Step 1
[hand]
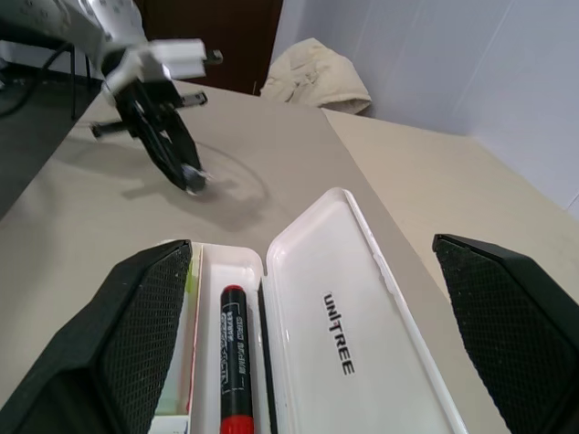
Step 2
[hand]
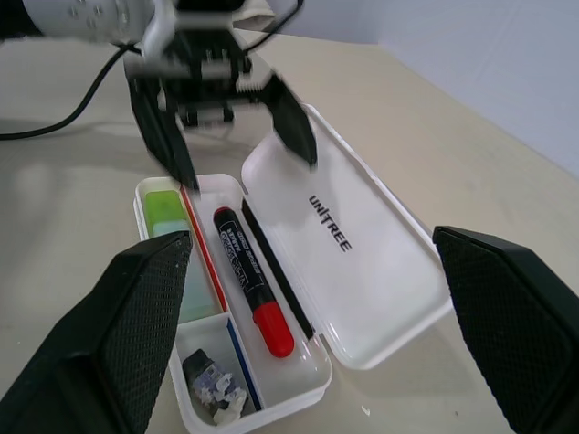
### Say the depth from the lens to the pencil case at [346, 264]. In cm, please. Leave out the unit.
23.0

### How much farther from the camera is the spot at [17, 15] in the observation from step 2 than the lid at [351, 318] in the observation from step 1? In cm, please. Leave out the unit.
4.4

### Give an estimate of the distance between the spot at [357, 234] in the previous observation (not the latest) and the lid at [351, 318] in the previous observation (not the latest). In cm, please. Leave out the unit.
5.1

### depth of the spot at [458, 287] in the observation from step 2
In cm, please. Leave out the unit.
8.9

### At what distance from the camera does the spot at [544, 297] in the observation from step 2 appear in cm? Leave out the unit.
6.3

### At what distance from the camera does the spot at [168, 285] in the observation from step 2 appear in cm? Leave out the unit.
8.4

